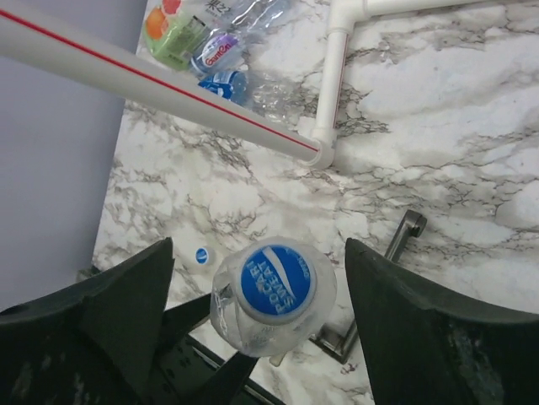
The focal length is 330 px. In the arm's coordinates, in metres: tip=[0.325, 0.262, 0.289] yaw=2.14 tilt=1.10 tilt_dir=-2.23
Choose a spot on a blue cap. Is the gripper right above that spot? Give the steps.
Blue cap: pixel (278, 278)
Going straight down, the gripper lands at: (395, 246)
Error right in the image ≈ 0.027 m (measured parallel to the ground, though from here the point appears left of the landing spot)
Error up in the image ≈ -0.010 m
Image right, in the arm's axes = (cos(yaw), sin(yaw)) = (cos(2.14), sin(2.14)) = (-0.539, 0.842)
Image up, in the arm's axes = (-sin(yaw), cos(yaw)) = (-0.842, -0.539)
Move = error right × image right + error up × image up = 0.027 × (-0.539, 0.842) + (-0.010) × (-0.842, -0.539) = (-0.006, 0.028) m
New position = tip + move = (0.325, 0.262) + (-0.006, 0.028) = (0.319, 0.290) m
Distance to move = √((-0.006)² + 0.028²) = 0.029 m
Lined up (within 0.02 m)? 0.029 ≥ 0.02, so no
